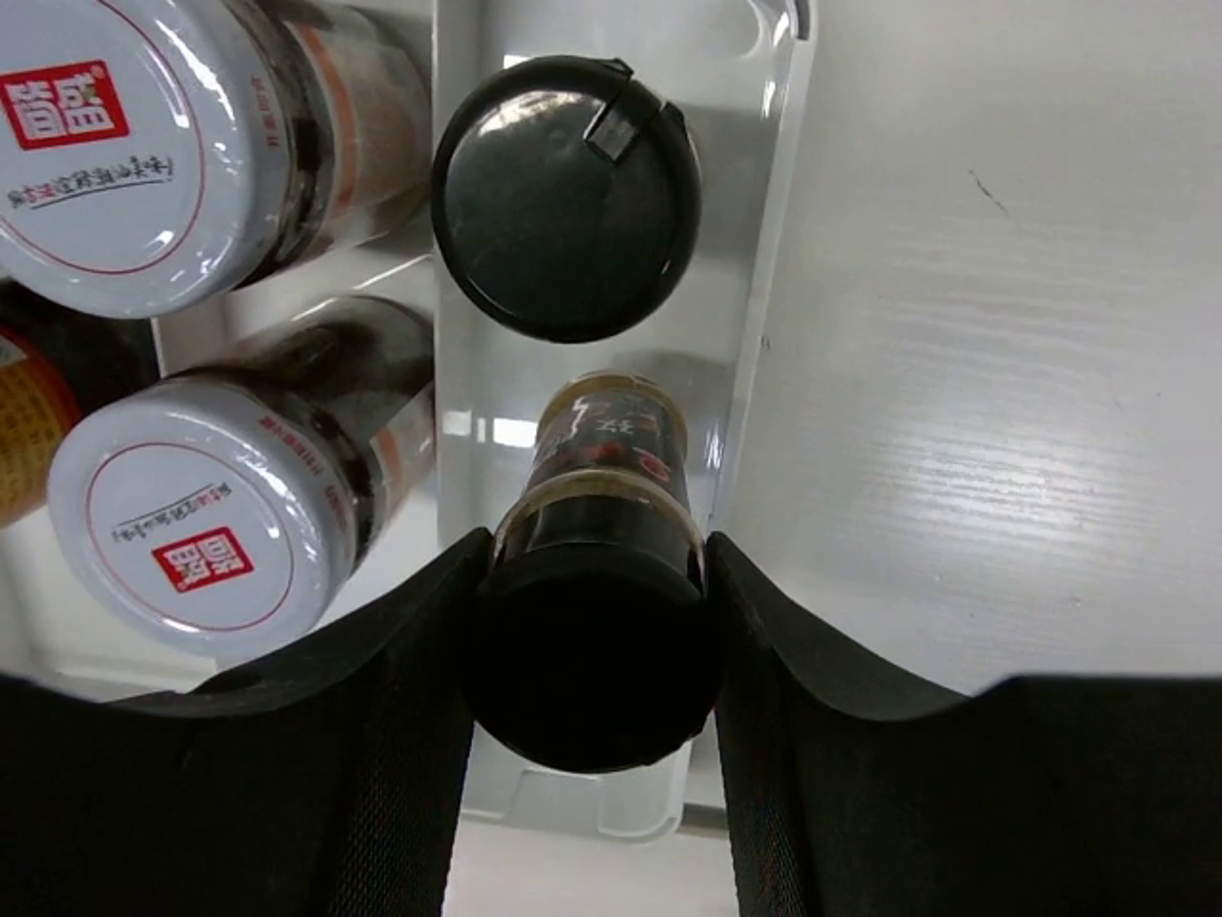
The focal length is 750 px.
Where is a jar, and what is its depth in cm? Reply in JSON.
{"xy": [226, 495], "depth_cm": 14.6}
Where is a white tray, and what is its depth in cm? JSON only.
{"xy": [728, 58], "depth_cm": 19.2}
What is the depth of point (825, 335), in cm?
22.3
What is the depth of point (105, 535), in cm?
15.3
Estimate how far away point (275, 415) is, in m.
0.149
